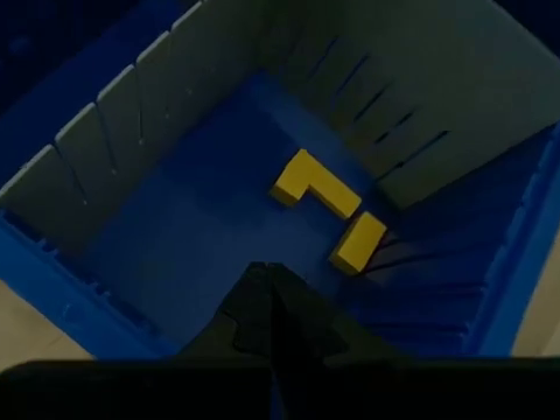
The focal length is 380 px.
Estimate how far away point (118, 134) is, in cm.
21.1
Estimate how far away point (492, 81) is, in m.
0.237
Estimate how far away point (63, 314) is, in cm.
15.0
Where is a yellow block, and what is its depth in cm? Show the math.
Location: (350, 257)
Endpoints: (341, 270), (376, 219)
Apparent size = sqrt((376 - 341)^2 + (270 - 219)^2) = 62 px
Actual size ≈ 5.4 cm
Depth = focal length * actual size / apparent size = 380 * 5.4 / 62 = 33.1 cm
